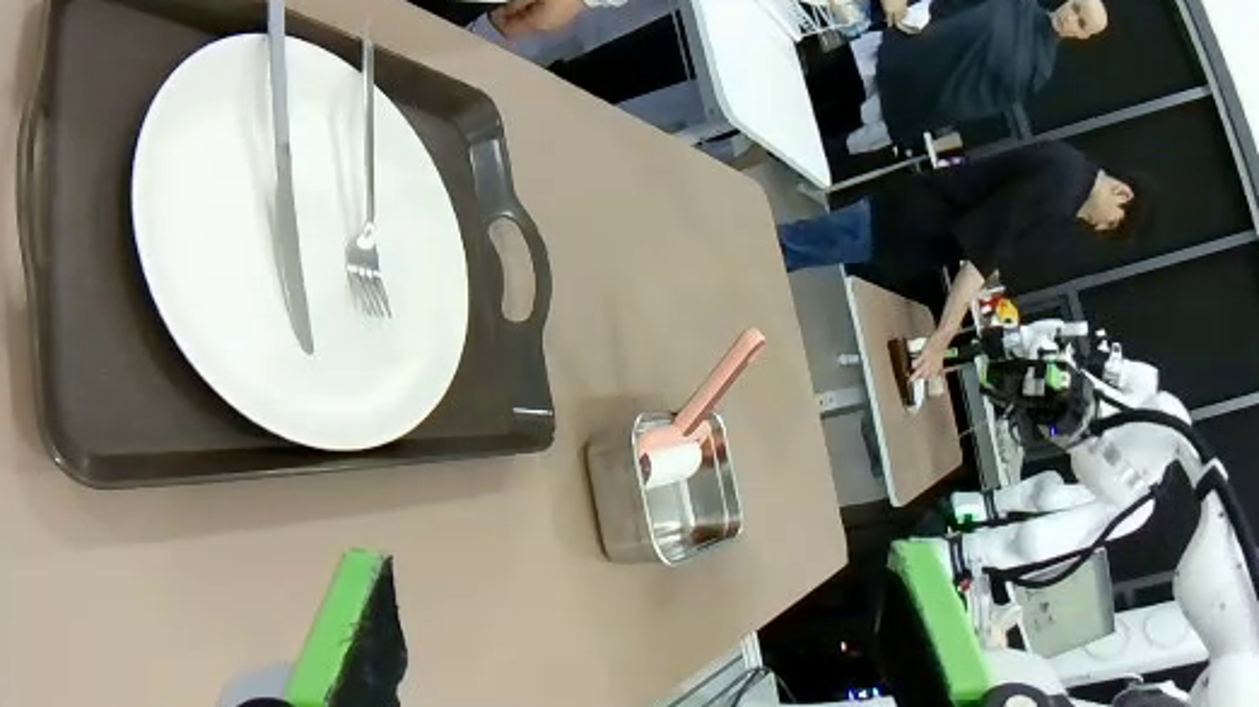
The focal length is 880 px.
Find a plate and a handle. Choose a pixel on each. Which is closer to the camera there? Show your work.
Plate: at (377, 372), depth: about 51.1 cm
Handle: at (753, 341), depth: about 71.8 cm
Comparison: 51.1 < 71.8
Answer: plate
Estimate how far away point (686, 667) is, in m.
0.77
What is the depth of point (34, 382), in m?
0.34
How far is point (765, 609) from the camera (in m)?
0.95
